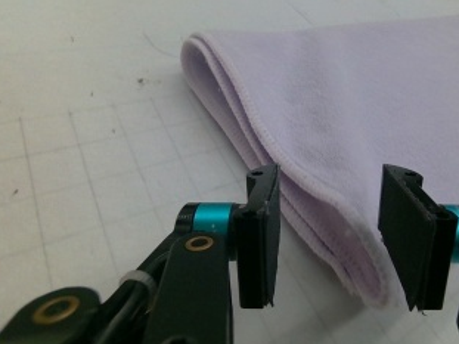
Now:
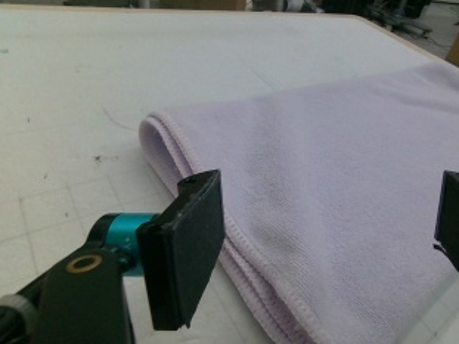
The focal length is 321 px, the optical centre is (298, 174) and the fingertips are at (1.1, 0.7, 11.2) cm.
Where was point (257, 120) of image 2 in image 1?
[299, 53]
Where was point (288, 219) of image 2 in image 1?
[333, 144]
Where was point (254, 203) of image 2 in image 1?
[295, 128]
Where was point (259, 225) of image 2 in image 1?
[300, 145]
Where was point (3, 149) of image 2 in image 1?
[51, 65]
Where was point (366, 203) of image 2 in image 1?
[411, 142]
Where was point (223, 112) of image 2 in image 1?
[264, 43]
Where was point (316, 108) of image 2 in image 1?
[359, 47]
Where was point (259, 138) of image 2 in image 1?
[300, 70]
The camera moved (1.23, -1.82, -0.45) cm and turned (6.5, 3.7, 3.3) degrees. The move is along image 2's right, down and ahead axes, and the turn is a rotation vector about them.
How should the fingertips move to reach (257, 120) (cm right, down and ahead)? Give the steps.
In image 1: (299, 53)
Lens distortion: small
Without the rotation = (299, 53) rotated by (-6.5, -3.7, -3.3) degrees = (273, 94)
Disparity in y = 94 − 120 = -26 px
Pixels from centre = 94 − 174 = -80 px
Depth = (focal length × move down − pixels from centre × move ahead) / disparity = (321 × (-1.82) − (-80) × (-0.45)) / (-26) = (-584.22 − 36) / (-26) = -620.22 / (-26) = 23.9 cm
Right of the camera = (x − centre x) × depth / focal length = (257 − 298) × 23.9 / 321 = -3.1 cm
Down from the camera = (y − centre y) × depth / focal length = (120 − 174) × 23.9 / 321 = -4.0 cm
Offset = (right, down, depth) − fingertips = (-3.1, -4.0, 23.9) − (1.1, 0.7, 11.2) = (-4.2, -4.7, 12.7) cm
Between the fingers? no
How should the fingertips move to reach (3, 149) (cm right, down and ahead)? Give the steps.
In image 1: (51, 65)
Lens distortion: small
Without the rotation = (51, 65) rotated by (-6.5, -3.7, -3.3) degrees = (19, 115)
Disparity in y = 115 − 149 = -34 px
Pixels from centre = 115 − 174 = -59 px
Depth = (focal length × move down − pixels from centre × move ahead) / disparity = (321 × (-1.82) − (-59) × (-0.45)) / (-34) = (-584.22 − 26.55) / (-34) = -610.77 / (-34) = 18.0 cm
Right of the camera ≈ -16.7 cm
Down from the camera ≈ -1.4 cm
Offset = (right, down, depth) − fingertips = (-16.7, -1.4, 18.0) − (1.1, 0.7, 11.2) = (-17.8, -2.1, 6.8) cm
Between the fingers? no
